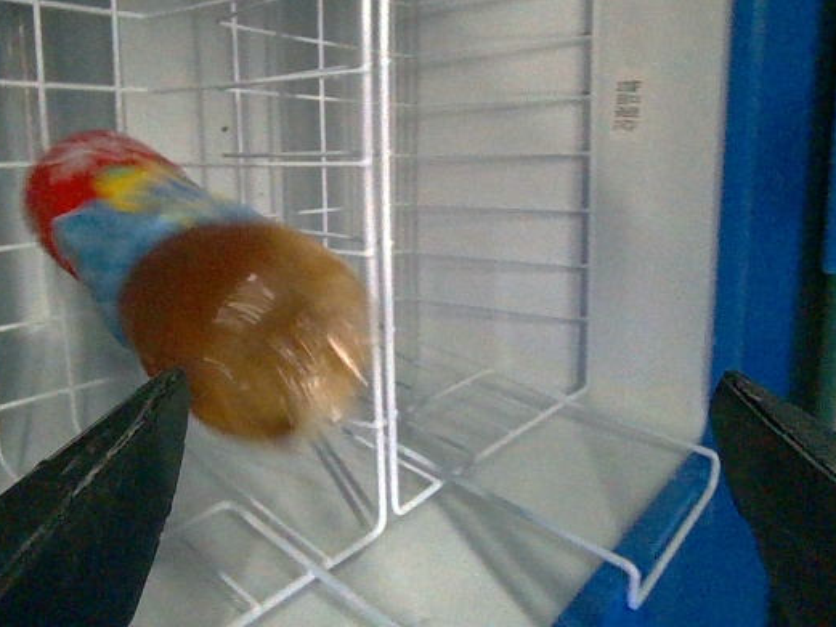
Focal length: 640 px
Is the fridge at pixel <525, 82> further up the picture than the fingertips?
yes

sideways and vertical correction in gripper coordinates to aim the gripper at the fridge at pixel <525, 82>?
right 9 cm, down 6 cm

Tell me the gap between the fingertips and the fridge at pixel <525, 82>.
40 cm

